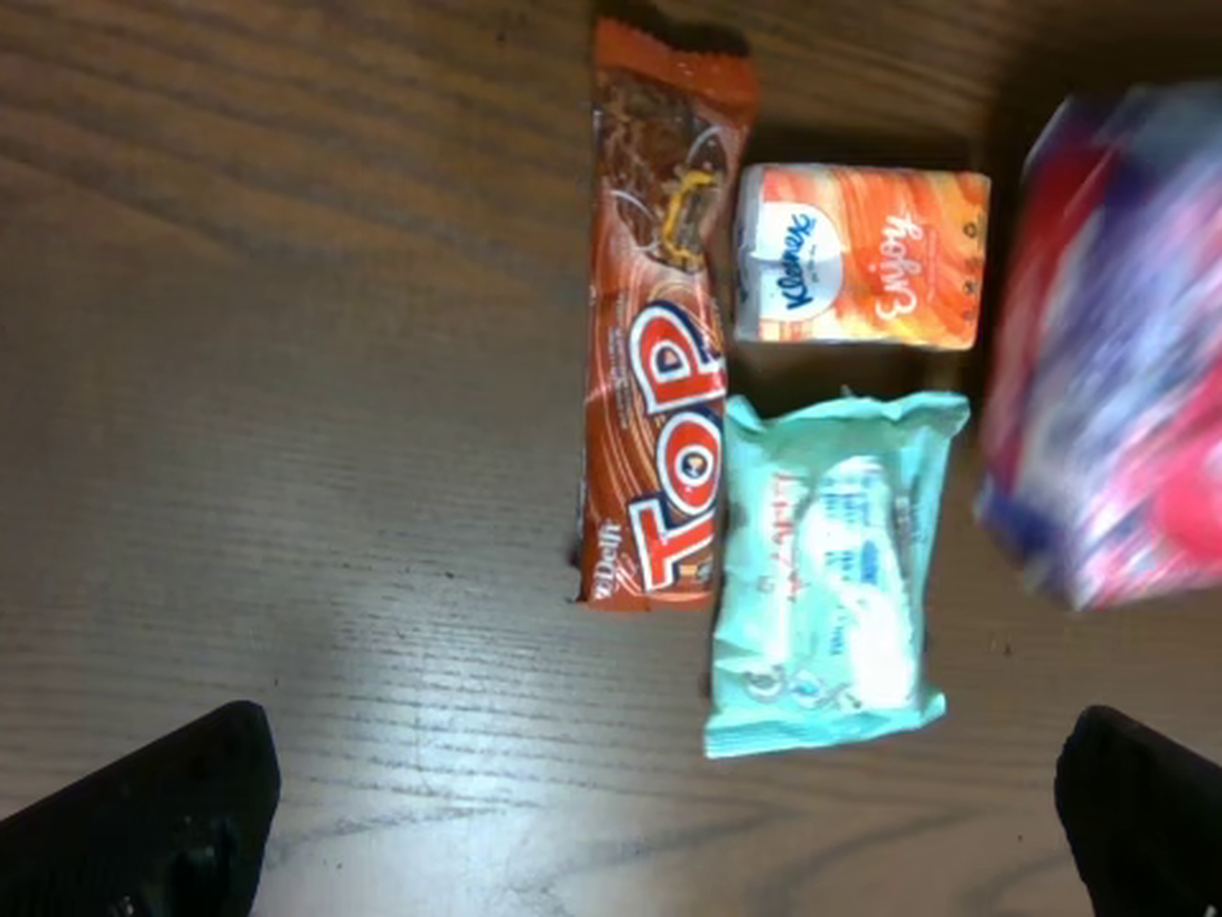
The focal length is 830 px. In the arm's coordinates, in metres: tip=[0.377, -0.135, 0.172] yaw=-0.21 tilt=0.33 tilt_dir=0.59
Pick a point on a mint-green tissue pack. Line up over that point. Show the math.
Mint-green tissue pack: pixel (836, 469)
Where the gripper would land: (528, 444)
Offset right in the picture ≈ 0.091 m
Offset up in the picture ≈ -0.004 m
Picture right, in the arm's axes = (cos(yaw), sin(yaw)) = (cos(-0.21), sin(-0.21)) = (0.978, -0.208)
Picture up, in the arm's axes = (-sin(yaw), cos(yaw)) = (0.208, 0.978)
Move = offset right × picture right + offset up × picture up = 0.091 × (0.978, -0.208) + (-0.004) × (0.208, 0.978) = (0.088, -0.023) m
New position = tip + move = (0.377, -0.135) + (0.088, -0.023) = (0.465, -0.158) m
Distance to move = √(0.088² + (-0.023)²) = 0.091 m
Already lined up (within 0.02 m)? 0.091 ≥ 0.02, so no
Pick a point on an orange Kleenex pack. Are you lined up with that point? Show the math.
Orange Kleenex pack: pixel (856, 238)
Where the gripper would land: (528, 444)
Offset right in the picture ≈ 0.094 m
Offset up in the picture ≈ 0.065 m
Picture right, in the arm's axes = (cos(yaw), sin(yaw)) = (cos(-0.21), sin(-0.21)) = (0.978, -0.208)
Picture up, in the arm's axes = (-sin(yaw), cos(yaw)) = (0.208, 0.978)
Move = offset right × picture right + offset up × picture up = 0.094 × (0.978, -0.208) + 0.065 × (0.208, 0.978) = (0.105, 0.044) m
New position = tip + move = (0.377, -0.135) + (0.105, 0.044) = (0.482, -0.091) m
Distance to move = √(0.105² + 0.044²) = 0.114 m
Lined up (within 0.02 m)? 0.114 ≥ 0.02, so no
